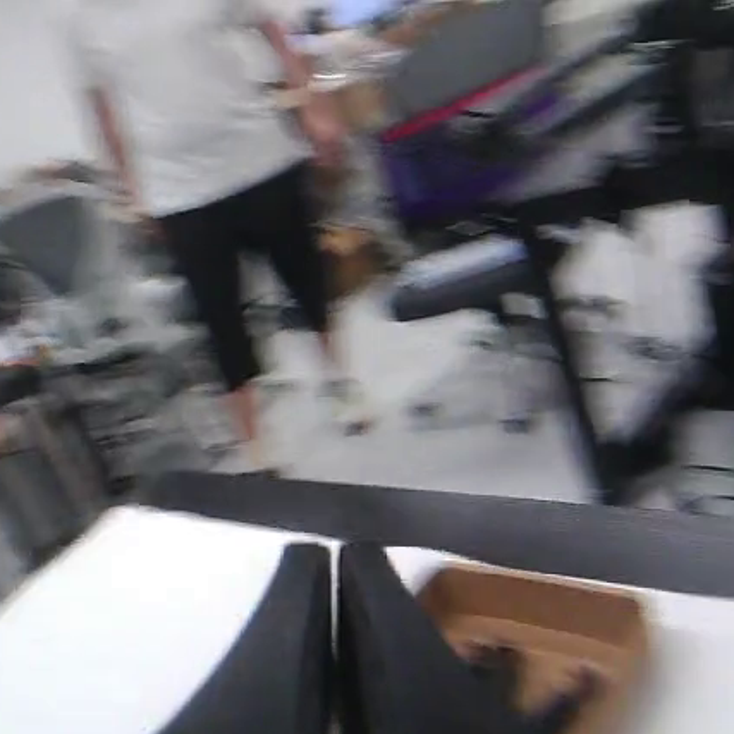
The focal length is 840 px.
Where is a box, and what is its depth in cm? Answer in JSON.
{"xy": [566, 624], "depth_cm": 52.3}
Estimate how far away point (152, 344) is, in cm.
264.1
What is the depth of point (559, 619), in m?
0.525
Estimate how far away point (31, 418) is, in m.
2.574
